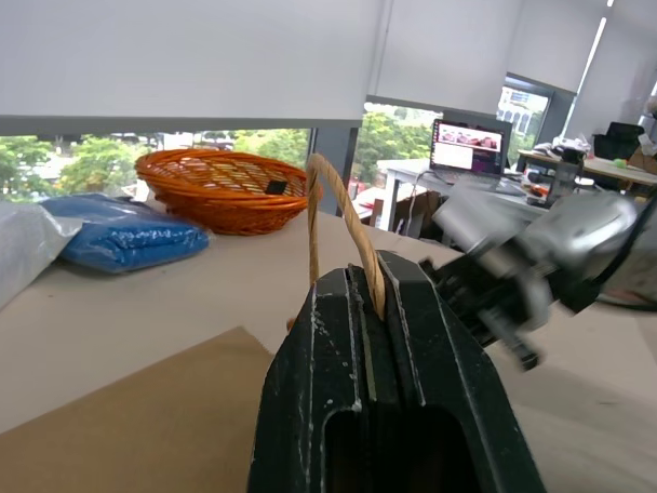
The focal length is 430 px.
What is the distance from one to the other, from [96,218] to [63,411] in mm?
237

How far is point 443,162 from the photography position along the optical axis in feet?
5.13

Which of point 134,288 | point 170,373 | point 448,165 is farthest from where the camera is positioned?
point 448,165

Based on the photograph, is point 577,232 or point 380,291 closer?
point 380,291

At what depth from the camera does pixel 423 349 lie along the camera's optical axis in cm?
6.2

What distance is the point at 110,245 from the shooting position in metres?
0.42

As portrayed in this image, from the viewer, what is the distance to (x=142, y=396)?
292mm

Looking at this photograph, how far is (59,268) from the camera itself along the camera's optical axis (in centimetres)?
44.4

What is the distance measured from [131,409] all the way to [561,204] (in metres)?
0.31

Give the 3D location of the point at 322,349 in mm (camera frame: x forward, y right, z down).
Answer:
(62, -1, 15)

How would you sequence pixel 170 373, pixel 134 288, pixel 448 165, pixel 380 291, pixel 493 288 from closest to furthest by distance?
1. pixel 380 291
2. pixel 493 288
3. pixel 170 373
4. pixel 134 288
5. pixel 448 165

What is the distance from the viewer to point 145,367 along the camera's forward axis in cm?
32.1

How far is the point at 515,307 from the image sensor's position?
9.30 inches

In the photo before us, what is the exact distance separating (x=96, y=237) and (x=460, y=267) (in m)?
0.35

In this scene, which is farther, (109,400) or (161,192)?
(161,192)

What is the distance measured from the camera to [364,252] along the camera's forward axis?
3.28 inches

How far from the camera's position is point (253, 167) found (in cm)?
75.0

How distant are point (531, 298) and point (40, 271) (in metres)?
0.43

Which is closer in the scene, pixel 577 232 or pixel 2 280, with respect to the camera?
pixel 577 232

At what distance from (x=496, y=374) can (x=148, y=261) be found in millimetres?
455

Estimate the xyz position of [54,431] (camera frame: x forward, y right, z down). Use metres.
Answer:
(0.254, -0.167, 0.113)

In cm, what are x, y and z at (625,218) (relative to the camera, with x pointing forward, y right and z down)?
(25.0, 17.4, -1.6)

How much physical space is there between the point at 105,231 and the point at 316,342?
16.61 inches
